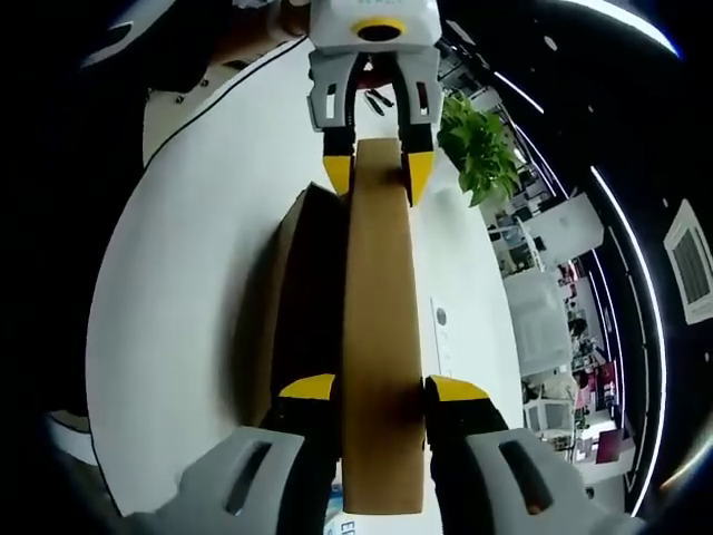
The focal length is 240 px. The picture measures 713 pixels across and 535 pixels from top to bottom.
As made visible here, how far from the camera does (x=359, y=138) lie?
1.815 feet

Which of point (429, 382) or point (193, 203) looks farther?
point (193, 203)

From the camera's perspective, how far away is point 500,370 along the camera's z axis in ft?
2.091

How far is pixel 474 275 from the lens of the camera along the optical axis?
70.9cm

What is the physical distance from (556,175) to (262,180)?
630.5 cm

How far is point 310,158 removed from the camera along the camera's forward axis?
0.406 meters

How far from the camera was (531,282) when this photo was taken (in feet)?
3.068

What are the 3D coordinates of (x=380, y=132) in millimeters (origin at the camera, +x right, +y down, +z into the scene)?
(25, -449, 659)

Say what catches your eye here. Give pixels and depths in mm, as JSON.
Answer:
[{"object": "green plant", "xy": [474, 139], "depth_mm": 525}, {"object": "lid", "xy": [381, 311], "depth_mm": 125}]

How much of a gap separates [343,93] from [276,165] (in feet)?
0.850

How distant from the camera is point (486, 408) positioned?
0.070 m

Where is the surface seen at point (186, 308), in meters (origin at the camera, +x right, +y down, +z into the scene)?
(-0.202, 0.039, 0.194)

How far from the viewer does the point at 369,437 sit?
0.292 feet

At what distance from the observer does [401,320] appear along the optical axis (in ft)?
0.402

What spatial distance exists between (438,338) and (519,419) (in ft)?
2.159

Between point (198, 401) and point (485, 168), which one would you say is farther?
point (485, 168)

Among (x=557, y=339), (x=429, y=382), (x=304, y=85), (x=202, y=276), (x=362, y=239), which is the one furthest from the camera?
(x=557, y=339)

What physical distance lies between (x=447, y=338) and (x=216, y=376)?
447 millimetres
